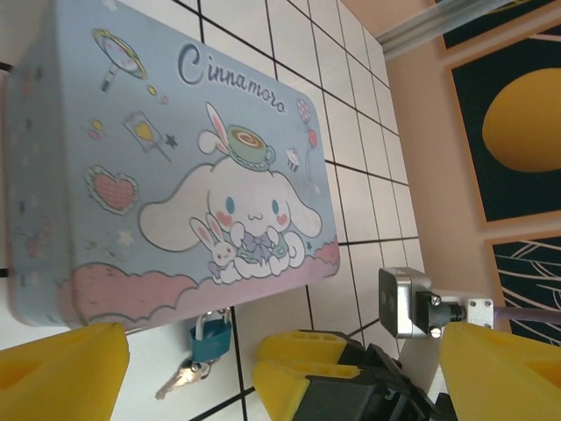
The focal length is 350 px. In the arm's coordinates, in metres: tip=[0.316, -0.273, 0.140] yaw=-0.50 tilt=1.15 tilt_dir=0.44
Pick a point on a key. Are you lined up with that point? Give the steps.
Key: at (189, 372)
Spot straight below the gripper: (161, 340)
Gap right in the picture ~ 0.073 m
Gap up in the picture ~ -0.017 m
Picture right, in the arm's axes = (cos(yaw), sin(yaw)) = (cos(-0.50), sin(-0.50)) = (0.878, -0.479)
Picture up, in the arm's axes = (-sin(yaw), cos(yaw)) = (0.479, 0.878)
Move = gap right * picture right + gap up * picture up = 0.073 * (0.878, -0.479) + (-0.017) * (0.479, 0.878) = (0.056, -0.050) m
New position = tip + move = (0.316, -0.273) + (0.056, -0.050) = (0.372, -0.323) m
Length of the move = sqrt(0.056**2 + (-0.050)**2) = 0.075 m
Lined up (within 0.02 m)? 0.075 >= 0.02, so no
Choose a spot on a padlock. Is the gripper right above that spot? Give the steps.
Padlock: at (211, 335)
Spot straight below the gripper: (161, 340)
Gap right in the picture ~ 0.067 m
Gap up in the picture ~ 0.004 m
Picture right, in the arm's axes = (cos(yaw), sin(yaw)) = (cos(-0.50), sin(-0.50)) = (0.878, -0.479)
Picture up, in the arm's axes = (-sin(yaw), cos(yaw)) = (0.479, 0.878)
Move = gap right * picture right + gap up * picture up = 0.067 * (0.878, -0.479) + 0.004 * (0.479, 0.878) = (0.061, -0.029) m
New position = tip + move = (0.316, -0.273) + (0.061, -0.029) = (0.377, -0.302) m
Length of the move = sqrt(0.061**2 + (-0.029)**2) = 0.068 m
Lined up (within 0.02 m)? 0.068 >= 0.02, so no
